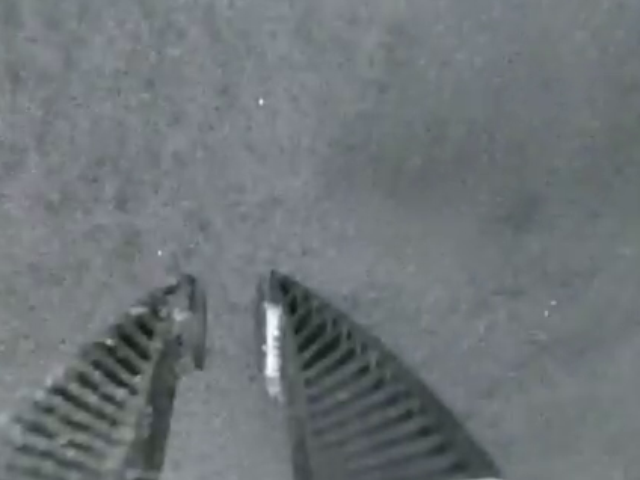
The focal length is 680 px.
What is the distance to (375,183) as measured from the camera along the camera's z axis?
154 millimetres

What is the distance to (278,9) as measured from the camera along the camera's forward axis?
137 millimetres

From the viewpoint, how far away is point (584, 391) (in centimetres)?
18.1

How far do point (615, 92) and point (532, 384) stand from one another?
0.247 feet

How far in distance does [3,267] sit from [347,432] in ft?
0.343

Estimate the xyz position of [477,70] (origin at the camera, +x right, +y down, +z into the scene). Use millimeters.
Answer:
(33, -36, 144)

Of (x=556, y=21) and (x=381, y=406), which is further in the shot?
(x=556, y=21)

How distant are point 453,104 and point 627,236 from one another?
5.2 centimetres

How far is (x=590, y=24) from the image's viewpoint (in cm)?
14.1

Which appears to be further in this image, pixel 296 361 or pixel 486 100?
pixel 486 100

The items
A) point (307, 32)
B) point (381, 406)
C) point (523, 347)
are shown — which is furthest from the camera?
point (523, 347)

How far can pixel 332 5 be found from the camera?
137 mm

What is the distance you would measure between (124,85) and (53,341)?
69mm

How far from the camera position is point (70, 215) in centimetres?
15.4

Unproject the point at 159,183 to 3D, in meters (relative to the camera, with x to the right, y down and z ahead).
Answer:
(-0.036, -0.013, 0.152)

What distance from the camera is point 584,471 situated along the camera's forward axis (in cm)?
19.2

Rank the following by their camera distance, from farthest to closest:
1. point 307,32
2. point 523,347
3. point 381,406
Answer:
point 523,347 > point 307,32 > point 381,406

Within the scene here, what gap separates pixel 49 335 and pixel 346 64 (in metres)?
0.099

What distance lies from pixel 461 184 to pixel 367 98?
29 millimetres

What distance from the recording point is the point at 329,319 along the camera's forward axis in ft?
0.397

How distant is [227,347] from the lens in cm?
17.1

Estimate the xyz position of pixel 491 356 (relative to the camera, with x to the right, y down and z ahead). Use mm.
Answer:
(43, 29, 175)

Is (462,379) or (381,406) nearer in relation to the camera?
(381,406)
